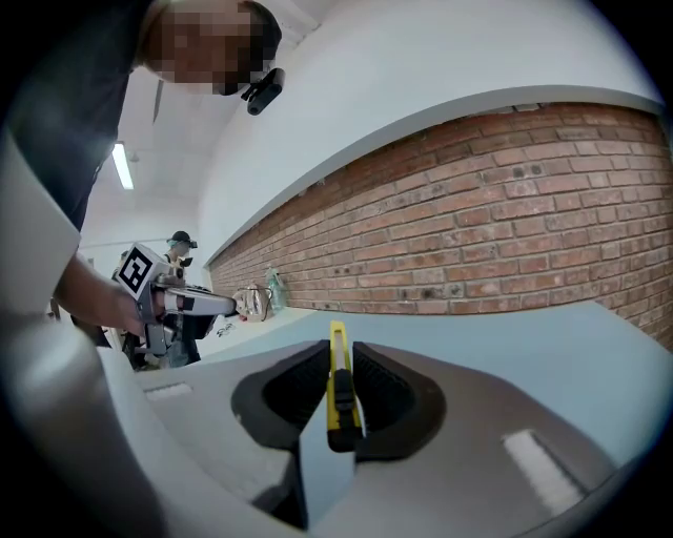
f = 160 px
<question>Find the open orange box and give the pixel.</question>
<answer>open orange box not found</answer>
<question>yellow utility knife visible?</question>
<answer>yes</answer>
